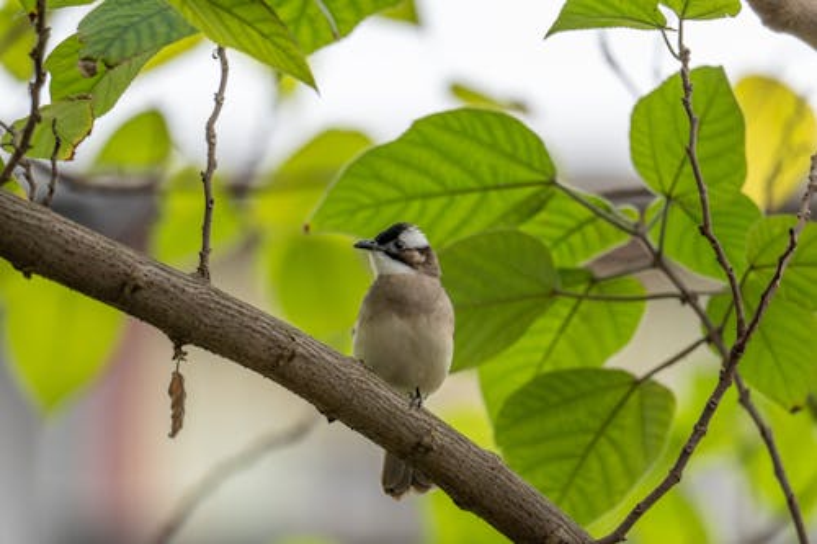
The distance between the camera and the thin twig located at (701,183) comes out to 1.21 meters.
The distance between the camera and the green leaf located at (443,178) comes out to 1.36 meters.
At full length, the thin twig located at (701,183) measures close to 0.18 meters.
